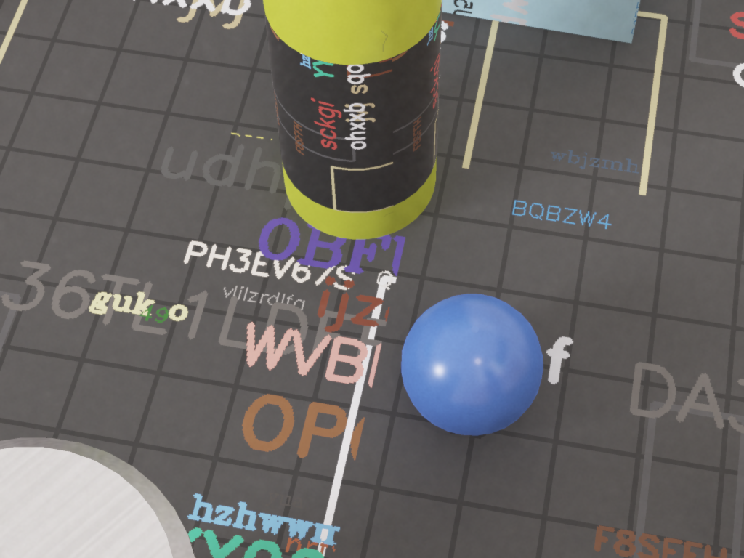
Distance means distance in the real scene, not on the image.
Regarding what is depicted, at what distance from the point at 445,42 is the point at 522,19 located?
0.028 m

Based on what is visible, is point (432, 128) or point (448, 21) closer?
point (432, 128)

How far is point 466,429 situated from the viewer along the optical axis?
0.397 metres

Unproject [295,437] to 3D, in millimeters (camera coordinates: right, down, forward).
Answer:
(-22, 46, 417)

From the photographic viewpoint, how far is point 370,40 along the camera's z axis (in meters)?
0.374

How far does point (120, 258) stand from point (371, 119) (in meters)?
0.100

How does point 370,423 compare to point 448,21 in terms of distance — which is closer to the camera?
point 370,423

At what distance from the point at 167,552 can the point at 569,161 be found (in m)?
0.231

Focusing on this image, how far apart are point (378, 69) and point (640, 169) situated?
4.68 inches

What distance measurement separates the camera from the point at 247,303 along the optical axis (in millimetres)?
442

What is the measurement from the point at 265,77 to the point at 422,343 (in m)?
0.137

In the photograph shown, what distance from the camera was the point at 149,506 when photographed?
0.289 m

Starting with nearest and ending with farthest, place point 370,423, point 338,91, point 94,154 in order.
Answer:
point 338,91
point 370,423
point 94,154

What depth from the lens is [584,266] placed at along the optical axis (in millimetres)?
447

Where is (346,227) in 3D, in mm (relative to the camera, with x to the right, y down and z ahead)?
(-8, -16, 448)

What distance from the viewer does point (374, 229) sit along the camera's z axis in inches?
17.69

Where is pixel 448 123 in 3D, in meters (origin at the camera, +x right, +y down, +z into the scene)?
(0.025, -0.051, 0.477)

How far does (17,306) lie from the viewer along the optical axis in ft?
1.451

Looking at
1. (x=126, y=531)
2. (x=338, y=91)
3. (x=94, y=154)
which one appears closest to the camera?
(x=126, y=531)

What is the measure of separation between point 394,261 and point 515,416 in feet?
0.243

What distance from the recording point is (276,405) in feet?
1.388

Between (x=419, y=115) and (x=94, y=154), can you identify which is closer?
(x=419, y=115)

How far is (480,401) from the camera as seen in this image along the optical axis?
389mm
